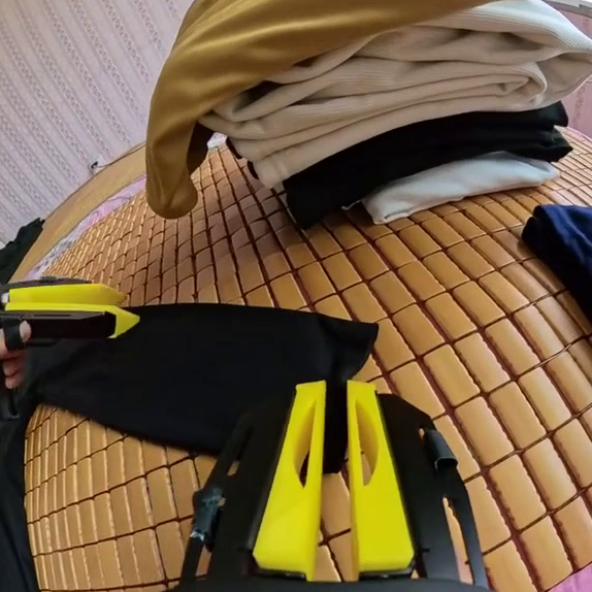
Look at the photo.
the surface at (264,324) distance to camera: 239 mm
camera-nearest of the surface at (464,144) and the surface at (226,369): The surface at (226,369)
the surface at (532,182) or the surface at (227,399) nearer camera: The surface at (227,399)
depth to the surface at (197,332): 260 mm
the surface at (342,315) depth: 228 mm
